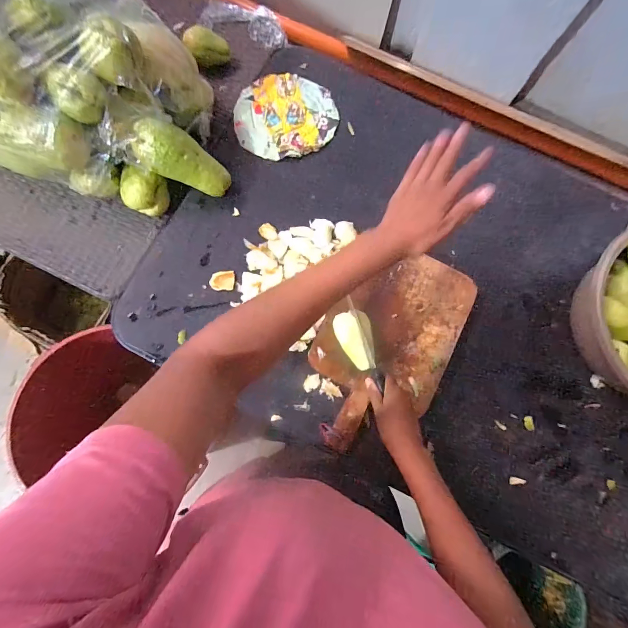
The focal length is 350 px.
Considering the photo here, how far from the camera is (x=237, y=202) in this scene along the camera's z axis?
2.278 ft

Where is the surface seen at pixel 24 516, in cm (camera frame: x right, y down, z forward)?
(-13.3, 9.3, 15.9)

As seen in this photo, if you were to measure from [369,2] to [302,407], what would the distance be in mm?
1408

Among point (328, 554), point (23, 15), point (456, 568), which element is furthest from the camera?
point (23, 15)

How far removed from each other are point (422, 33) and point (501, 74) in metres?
0.31

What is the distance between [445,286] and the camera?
25.92 inches

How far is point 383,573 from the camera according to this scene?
10.09 inches

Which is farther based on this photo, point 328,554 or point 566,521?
point 566,521

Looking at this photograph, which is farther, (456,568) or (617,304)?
(617,304)

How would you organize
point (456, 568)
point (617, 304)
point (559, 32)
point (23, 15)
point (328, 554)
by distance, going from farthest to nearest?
point (559, 32), point (617, 304), point (23, 15), point (456, 568), point (328, 554)

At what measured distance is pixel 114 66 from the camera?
52.9cm

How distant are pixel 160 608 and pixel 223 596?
0.103ft

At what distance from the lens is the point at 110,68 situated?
0.53 metres

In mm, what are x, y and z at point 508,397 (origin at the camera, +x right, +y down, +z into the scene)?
(381, 164, 675)

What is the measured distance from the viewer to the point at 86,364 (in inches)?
33.41

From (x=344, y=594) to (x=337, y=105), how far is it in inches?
32.41

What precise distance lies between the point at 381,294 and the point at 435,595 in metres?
0.46

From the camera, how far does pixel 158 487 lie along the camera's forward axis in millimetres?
200

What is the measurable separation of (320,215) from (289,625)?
641mm

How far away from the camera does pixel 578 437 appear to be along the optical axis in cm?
65.1

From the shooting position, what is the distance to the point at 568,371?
26.60 inches

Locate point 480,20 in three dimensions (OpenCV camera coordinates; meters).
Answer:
(0.533, -0.944, 1.108)
